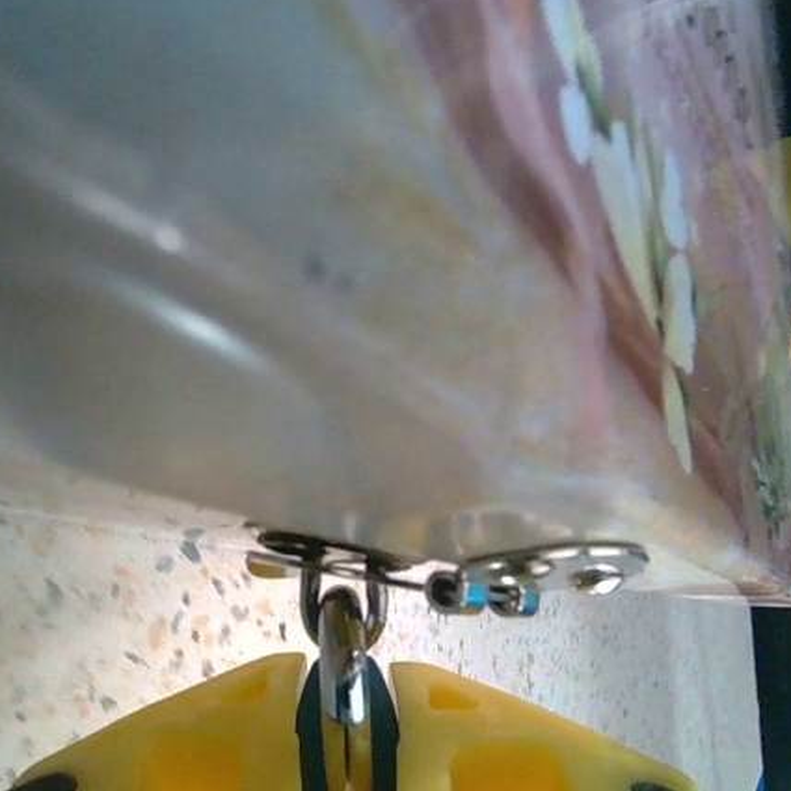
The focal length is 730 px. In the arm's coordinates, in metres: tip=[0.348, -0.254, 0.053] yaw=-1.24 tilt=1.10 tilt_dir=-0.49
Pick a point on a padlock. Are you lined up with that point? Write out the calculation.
Padlock: at (341, 665)
Spot straight below the gripper: (142, 672)
Error right in the image: about -0.020 m, after correcting for the viewing angle (in raw pixels, the point is right of the landing spot)
Error up in the image: about 0.008 m
Image right, in the arm's axes = (cos(yaw), sin(yaw)) = (cos(-1.24), sin(-1.24)) = (0.325, -0.946)
Image up, in the arm's axes = (-sin(yaw), cos(yaw)) = (0.946, 0.325)
Move = error right * image right + error up * image up = -0.020 * (0.325, -0.946) + 0.008 * (0.946, 0.325) = (0.001, 0.022) m
Goal = tip + move = (0.348, -0.254) + (0.001, 0.022) = (0.349, -0.232) m
Length of the move = sqrt(0.001^2 + 0.022^2) = 0.022 m
Lined up (within 0.02 m)? 0.022 >= 0.02, so no
